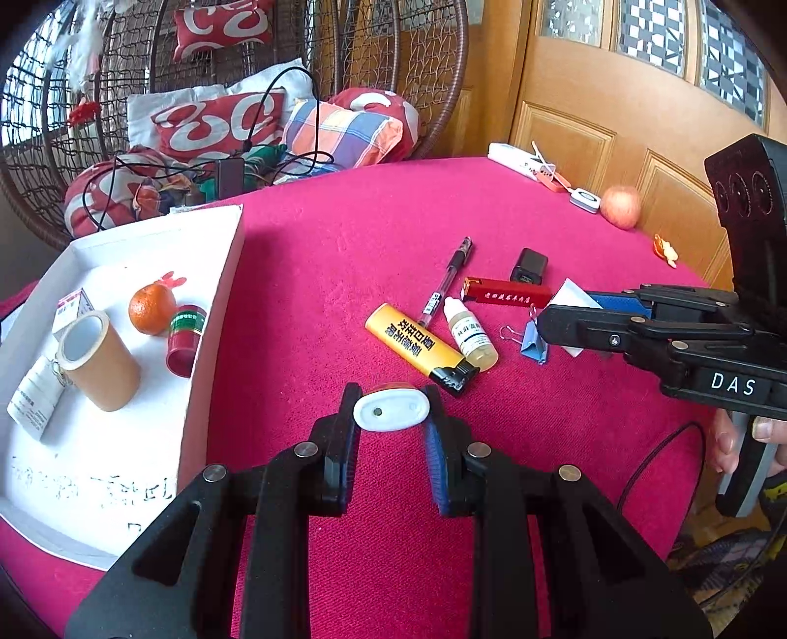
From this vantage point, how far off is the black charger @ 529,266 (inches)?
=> I'd say 9.9 inches.
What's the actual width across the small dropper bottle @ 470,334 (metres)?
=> Close to 0.021 metres.
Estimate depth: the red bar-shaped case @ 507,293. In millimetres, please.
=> Depth: 232 millimetres.
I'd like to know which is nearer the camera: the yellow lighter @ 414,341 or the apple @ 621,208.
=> The closer one is the yellow lighter.
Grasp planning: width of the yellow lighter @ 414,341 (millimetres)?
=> 23 millimetres wide.
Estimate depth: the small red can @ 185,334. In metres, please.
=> Estimated at 0.153 metres.
